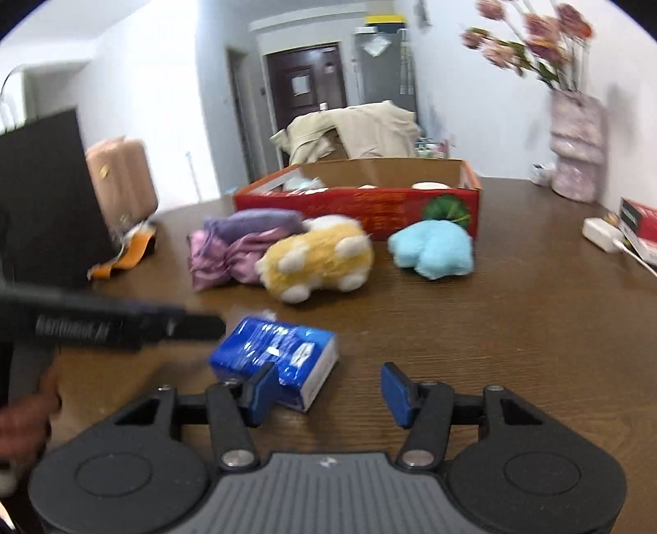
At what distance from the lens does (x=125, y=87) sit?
6.653 feet

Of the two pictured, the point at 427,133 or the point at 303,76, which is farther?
the point at 303,76

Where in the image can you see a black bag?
(45, 197)

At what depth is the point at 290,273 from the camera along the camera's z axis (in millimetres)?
255

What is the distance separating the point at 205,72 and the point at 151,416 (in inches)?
129.32

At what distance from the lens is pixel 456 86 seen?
131.2 cm

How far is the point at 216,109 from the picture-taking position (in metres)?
2.542

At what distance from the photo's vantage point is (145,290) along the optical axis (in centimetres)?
35.4

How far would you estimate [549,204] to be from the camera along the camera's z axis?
45.3cm

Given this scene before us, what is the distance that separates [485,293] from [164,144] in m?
3.183

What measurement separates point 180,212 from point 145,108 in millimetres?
2652

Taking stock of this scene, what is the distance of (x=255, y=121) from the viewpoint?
3.631 meters

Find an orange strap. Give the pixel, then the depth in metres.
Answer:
(127, 253), 0.466 metres

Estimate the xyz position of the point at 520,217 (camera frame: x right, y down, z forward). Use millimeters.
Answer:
(297, -122, 401)

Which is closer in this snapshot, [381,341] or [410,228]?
[381,341]

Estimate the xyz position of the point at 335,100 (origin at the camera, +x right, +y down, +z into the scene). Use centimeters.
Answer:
(6.8, -296.6, 394.2)

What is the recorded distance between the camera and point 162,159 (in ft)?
8.270

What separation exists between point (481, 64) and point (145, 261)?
1423mm
